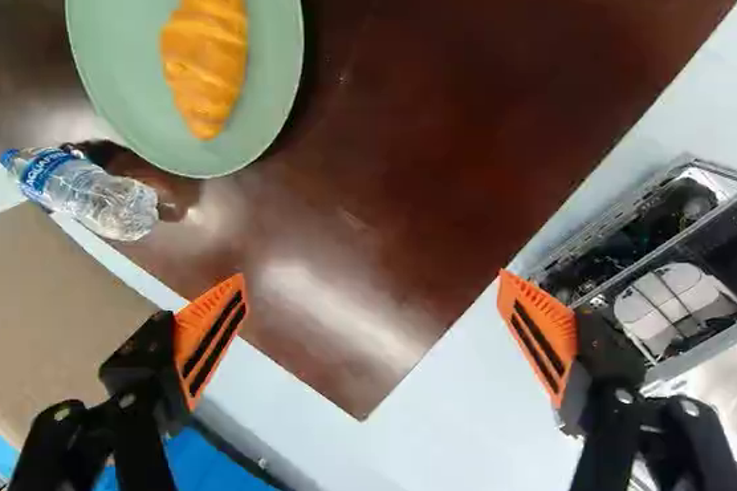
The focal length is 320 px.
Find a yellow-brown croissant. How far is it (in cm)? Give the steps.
Pixel: (204, 35)
Edges: (161, 49), (245, 49)
Size in pixels = 245 - 161 = 84 px
Real size ≈ 6.5 cm
Distance = focal length × real size / size in pixels = 320 × 6.5 / 84 = 24.8 cm
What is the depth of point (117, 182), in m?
0.330
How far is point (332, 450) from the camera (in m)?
1.607
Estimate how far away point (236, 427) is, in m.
1.776
